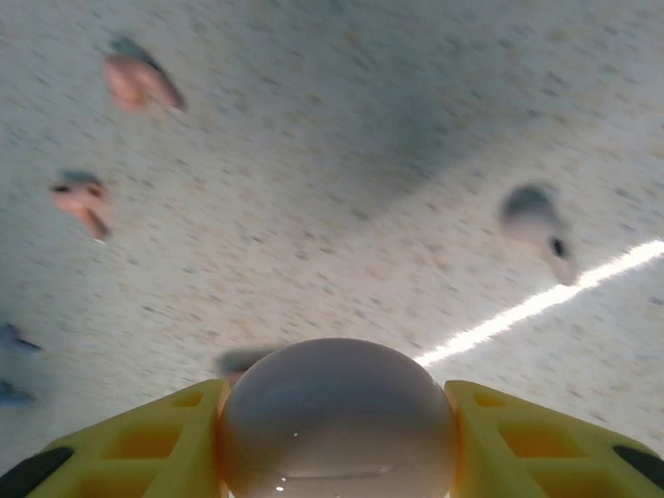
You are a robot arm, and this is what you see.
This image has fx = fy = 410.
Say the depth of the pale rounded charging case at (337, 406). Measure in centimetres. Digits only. 7.1
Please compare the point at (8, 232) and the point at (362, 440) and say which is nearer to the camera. point at (362, 440)
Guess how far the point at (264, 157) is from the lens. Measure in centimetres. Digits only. 15.9
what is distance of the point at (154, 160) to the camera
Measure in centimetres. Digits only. 17.6
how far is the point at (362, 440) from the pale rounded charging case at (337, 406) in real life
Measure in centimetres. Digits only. 0.7
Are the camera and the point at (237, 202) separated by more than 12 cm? yes
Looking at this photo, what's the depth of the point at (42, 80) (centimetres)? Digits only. 17.9
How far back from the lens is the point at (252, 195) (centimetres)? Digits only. 16.8
